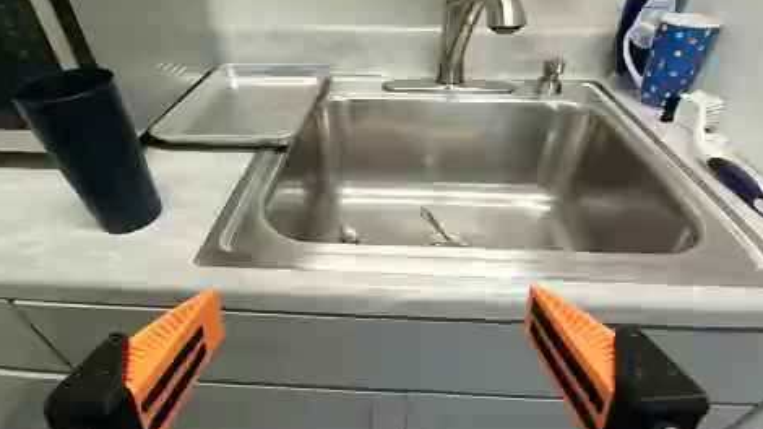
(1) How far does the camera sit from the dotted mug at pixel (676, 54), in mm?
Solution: 646 mm
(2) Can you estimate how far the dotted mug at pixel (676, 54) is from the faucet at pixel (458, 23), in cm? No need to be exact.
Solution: 37 cm
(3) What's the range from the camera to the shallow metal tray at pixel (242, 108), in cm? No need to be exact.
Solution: 72 cm
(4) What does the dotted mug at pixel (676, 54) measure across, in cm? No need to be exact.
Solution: 8 cm
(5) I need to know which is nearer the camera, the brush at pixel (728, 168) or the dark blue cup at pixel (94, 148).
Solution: the dark blue cup
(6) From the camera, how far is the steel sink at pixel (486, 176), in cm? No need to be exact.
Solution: 83 cm
